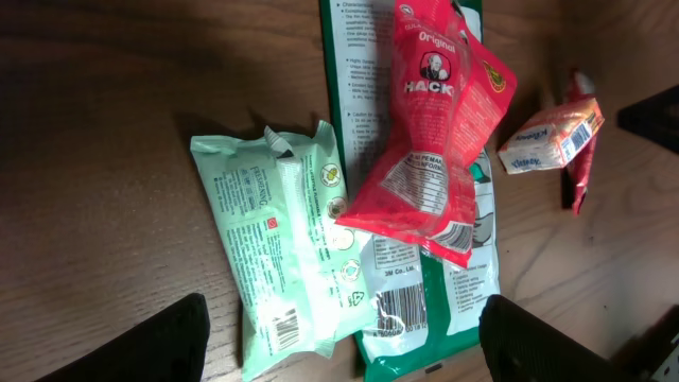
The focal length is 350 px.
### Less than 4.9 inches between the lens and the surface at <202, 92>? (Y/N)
N

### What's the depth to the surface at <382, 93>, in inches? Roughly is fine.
9 inches

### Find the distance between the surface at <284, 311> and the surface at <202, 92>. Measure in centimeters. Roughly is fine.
12 centimeters

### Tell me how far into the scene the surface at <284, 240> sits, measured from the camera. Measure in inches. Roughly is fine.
7 inches

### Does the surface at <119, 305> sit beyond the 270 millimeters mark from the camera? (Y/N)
N

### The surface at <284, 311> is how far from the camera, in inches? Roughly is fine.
7 inches

